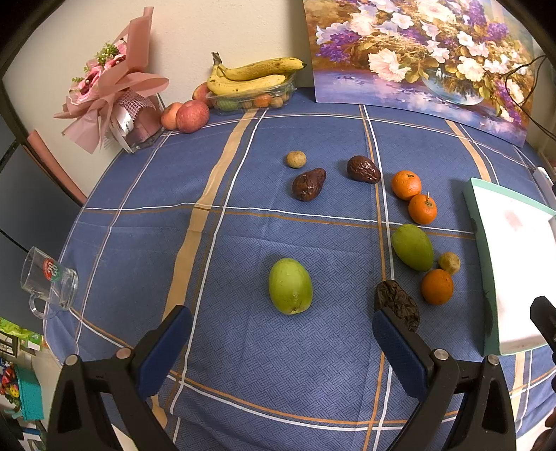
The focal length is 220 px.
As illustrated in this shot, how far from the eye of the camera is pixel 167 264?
0.240m

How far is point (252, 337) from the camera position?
0.181 m

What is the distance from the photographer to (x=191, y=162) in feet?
1.130

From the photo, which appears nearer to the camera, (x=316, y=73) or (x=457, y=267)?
(x=457, y=267)

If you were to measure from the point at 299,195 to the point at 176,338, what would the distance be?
195 millimetres

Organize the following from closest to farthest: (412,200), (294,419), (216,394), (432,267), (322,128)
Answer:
(294,419)
(216,394)
(432,267)
(412,200)
(322,128)

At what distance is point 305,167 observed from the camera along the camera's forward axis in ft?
0.937

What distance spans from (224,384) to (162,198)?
280 mm

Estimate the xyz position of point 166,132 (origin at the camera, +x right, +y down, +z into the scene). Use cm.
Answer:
(-27.4, -23.5, 44.9)

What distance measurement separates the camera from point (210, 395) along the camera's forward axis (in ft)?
0.498

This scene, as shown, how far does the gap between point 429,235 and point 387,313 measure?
169 millimetres

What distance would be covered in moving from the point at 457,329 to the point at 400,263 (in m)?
0.099

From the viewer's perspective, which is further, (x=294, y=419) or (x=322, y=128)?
(x=322, y=128)

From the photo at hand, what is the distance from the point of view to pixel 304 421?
0.128 meters

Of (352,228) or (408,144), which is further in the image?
(408,144)

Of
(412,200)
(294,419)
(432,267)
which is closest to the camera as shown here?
(294,419)

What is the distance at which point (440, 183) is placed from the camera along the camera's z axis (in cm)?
23.6

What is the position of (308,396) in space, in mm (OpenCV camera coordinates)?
(26, 147, 142)

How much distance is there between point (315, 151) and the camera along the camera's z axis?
0.300 metres

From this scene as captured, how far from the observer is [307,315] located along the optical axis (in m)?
0.184

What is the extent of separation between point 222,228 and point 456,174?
0.346 metres

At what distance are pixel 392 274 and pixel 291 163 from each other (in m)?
0.185

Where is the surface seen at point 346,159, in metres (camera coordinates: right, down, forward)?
(0.095, -0.094, 0.282)
